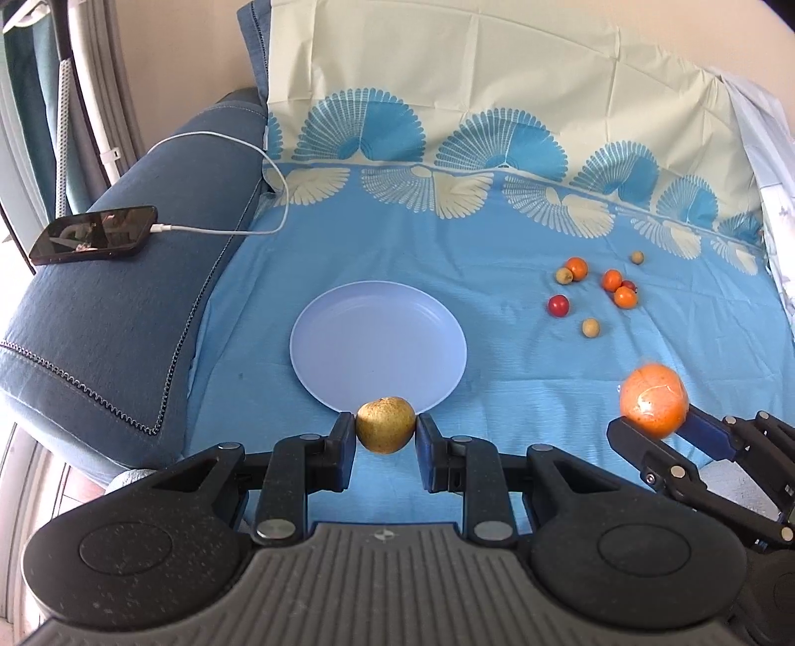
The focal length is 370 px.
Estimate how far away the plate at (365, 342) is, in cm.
41.8
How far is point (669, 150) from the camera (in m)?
0.60
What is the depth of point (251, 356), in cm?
41.2
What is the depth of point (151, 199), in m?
0.36
